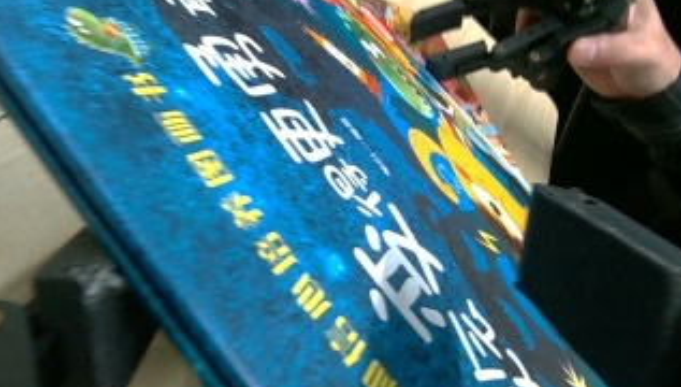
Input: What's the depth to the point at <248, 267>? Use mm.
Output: 71 millimeters
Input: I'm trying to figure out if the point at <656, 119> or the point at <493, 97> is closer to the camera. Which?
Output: the point at <656, 119>
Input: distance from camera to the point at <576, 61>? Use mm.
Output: 304 millimeters
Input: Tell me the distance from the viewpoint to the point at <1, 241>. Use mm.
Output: 153 millimeters
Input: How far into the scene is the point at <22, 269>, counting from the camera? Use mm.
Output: 153 millimeters
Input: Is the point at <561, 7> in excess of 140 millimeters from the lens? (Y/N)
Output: Y
